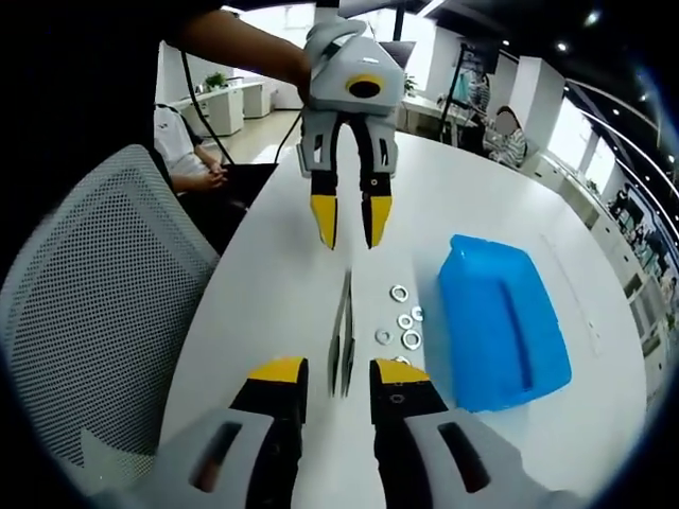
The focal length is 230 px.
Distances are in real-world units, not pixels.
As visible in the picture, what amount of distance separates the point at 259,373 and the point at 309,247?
0.575ft

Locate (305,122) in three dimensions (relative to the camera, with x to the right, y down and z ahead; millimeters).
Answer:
(-31, -120, 168)

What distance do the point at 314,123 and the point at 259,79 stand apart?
4499 mm

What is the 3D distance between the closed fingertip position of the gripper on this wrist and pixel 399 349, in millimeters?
70

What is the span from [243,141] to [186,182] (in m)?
2.350

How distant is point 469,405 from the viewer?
0.405ft

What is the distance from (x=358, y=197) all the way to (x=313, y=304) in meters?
0.190

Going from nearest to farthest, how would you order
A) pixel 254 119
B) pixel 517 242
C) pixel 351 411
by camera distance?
1. pixel 351 411
2. pixel 517 242
3. pixel 254 119

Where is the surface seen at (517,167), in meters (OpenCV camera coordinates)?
(1.640, -0.864, 1.470)

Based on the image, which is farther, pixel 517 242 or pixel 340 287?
pixel 517 242

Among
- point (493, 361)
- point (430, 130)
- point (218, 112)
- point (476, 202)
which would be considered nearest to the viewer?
point (493, 361)

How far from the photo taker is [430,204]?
342mm

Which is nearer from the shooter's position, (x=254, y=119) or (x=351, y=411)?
(x=351, y=411)

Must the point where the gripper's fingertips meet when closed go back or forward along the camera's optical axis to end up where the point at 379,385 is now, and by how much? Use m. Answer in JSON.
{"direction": "back", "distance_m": 0.045}

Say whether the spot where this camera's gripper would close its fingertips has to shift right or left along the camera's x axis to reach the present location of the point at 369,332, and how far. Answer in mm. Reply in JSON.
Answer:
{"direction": "right", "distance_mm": 21}

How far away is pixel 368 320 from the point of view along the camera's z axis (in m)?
0.192

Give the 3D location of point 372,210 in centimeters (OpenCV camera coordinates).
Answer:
(2.8, -4.3, 19.2)

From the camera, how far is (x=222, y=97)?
2.237 metres

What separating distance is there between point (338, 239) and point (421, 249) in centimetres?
10.2

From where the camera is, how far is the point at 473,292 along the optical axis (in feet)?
0.732

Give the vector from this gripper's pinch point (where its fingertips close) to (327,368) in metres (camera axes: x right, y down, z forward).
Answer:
(-0.014, 0.022, 0.034)

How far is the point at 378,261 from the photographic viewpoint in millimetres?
242

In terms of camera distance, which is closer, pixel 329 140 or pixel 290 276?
pixel 329 140

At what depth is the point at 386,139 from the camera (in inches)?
7.18

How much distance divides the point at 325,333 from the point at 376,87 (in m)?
0.199

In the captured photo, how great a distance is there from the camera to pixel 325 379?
15.4 cm

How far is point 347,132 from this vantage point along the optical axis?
573 mm
